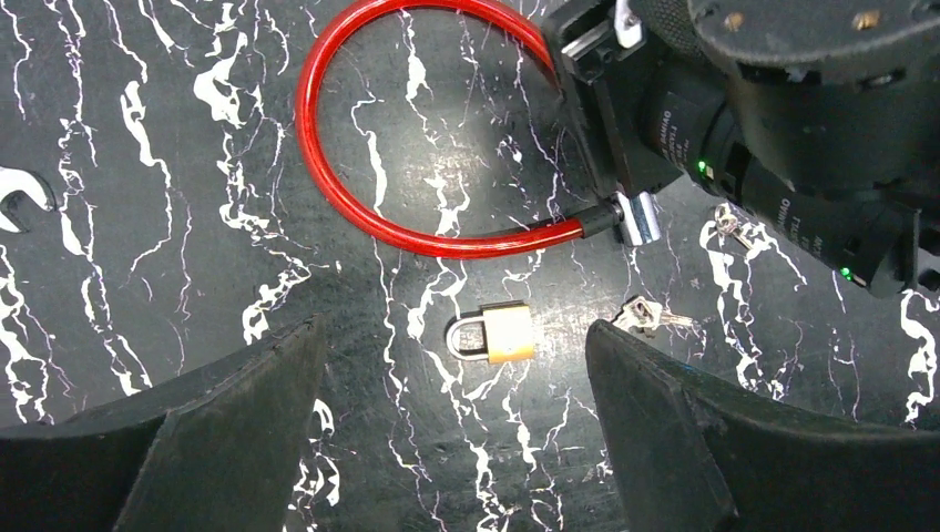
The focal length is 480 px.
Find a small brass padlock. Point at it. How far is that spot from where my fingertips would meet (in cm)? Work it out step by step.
Where the fingertips would meet: pixel (453, 327), depth ≈ 14.9 cm
Small brass padlock: pixel (503, 318), depth ≈ 31.9 cm
Forward = object depth - fingertip depth = 31.9 - 14.9 = 17.0 cm
Right of the fingertips ≈ 3.0 cm
Down from the fingertips ≈ 1.4 cm
Distance = √(forward² + right² + down²) = √(17.0² + 3.0² + 1.4²) = 17.3 cm
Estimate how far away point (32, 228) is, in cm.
29.8
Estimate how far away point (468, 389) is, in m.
0.332
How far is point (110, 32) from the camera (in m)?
0.292
